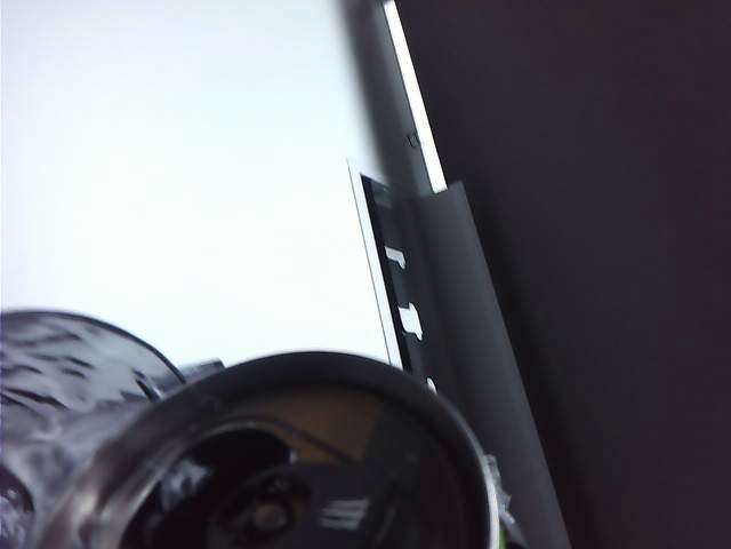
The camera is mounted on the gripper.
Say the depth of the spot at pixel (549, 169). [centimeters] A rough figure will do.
It's roughly 47 centimeters from the lens.
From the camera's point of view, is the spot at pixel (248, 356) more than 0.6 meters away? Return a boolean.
False
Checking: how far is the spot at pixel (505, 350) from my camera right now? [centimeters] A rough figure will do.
About 44 centimeters.
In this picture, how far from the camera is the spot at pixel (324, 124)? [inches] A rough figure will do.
I'd estimate 17 inches.
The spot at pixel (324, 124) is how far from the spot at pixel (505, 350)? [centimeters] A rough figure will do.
Estimated: 25 centimeters.
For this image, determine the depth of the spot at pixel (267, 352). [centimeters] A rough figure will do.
Its depth is about 30 centimeters.
